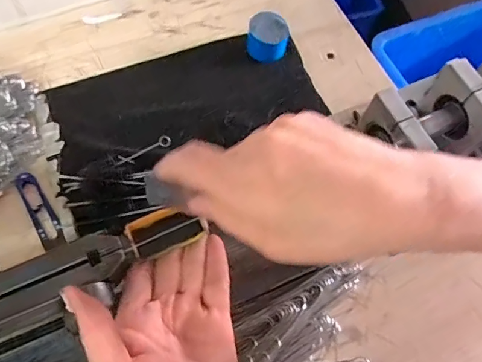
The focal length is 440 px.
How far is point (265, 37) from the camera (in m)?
0.53
